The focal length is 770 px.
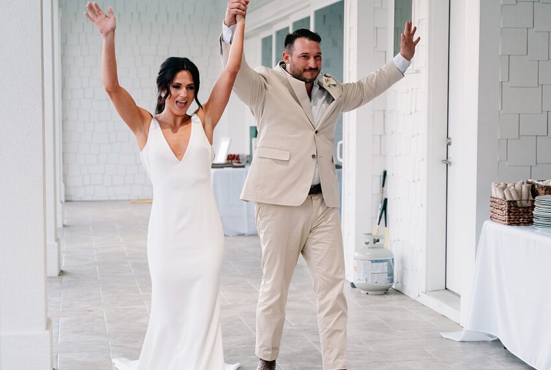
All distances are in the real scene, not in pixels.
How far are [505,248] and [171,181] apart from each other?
6.76ft

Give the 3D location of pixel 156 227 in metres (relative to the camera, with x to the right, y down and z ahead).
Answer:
(-0.48, 0.17, 3.09)

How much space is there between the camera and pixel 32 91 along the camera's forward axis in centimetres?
359

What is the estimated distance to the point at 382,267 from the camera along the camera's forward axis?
5.85 metres

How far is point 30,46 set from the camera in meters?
3.60

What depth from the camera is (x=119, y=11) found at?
13706 millimetres

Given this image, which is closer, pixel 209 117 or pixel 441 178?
pixel 209 117

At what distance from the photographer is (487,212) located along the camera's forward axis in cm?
475

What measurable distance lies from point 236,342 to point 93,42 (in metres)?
10.2

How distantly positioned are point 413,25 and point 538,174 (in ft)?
5.29

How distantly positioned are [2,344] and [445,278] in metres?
3.23

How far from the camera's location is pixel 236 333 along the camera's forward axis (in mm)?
4762

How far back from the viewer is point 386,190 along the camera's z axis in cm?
636

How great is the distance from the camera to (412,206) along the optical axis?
5818 mm

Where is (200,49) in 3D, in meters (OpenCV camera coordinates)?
(-1.38, -2.48, 14.06)

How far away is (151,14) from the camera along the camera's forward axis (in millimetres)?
13843

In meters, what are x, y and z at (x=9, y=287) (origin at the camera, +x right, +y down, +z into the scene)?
(-1.26, 0.48, 3.61)

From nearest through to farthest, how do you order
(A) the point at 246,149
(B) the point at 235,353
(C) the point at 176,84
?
(C) the point at 176,84
(B) the point at 235,353
(A) the point at 246,149

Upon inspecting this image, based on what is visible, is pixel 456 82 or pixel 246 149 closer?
pixel 456 82

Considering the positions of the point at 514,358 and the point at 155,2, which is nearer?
the point at 514,358

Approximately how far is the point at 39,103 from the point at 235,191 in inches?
233

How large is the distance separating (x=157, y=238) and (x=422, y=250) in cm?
300

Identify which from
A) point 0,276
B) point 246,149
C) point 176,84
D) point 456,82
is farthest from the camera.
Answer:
point 246,149
